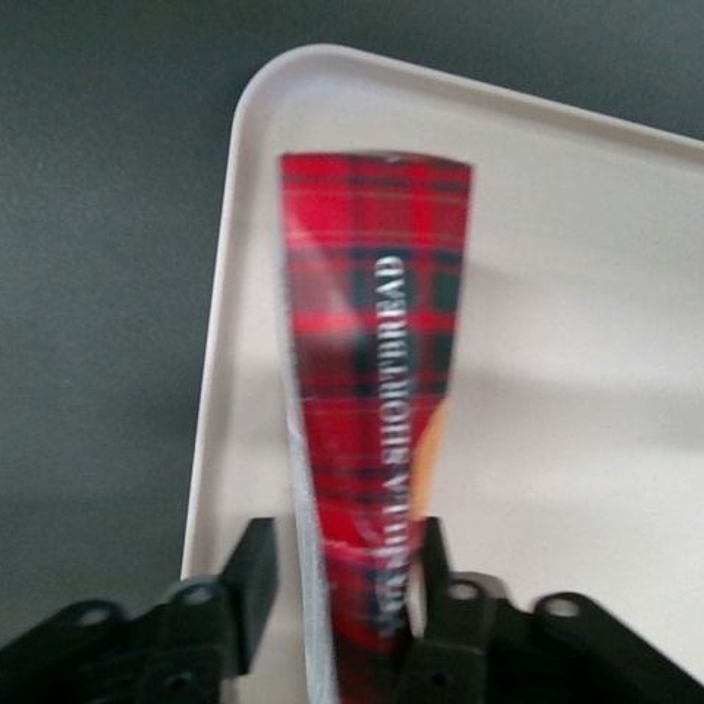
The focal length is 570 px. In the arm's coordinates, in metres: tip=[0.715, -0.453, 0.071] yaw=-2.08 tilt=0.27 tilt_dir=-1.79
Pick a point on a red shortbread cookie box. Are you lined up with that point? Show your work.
Red shortbread cookie box: at (376, 439)
Going straight down, the gripper lands at: (339, 541)
Error right in the picture ≈ -0.002 m
Error up in the picture ≈ 0.043 m
Picture right, in the arm's axes = (cos(yaw), sin(yaw)) = (cos(-2.08), sin(-2.08)) = (-0.487, -0.873)
Picture up, in the arm's axes = (-sin(yaw), cos(yaw)) = (0.873, -0.487)
Move = error right · picture right + error up · picture up = -0.002 · (-0.487, -0.873) + 0.043 · (0.873, -0.487) = (0.039, -0.019) m
Target = tip + move = (0.715, -0.453) + (0.039, -0.019) = (0.754, -0.472) m
Length of the move = √(0.039² + (-0.019)²) = 0.043 m
Lined up (within 0.02 m)? 0.043 ≥ 0.02, so no
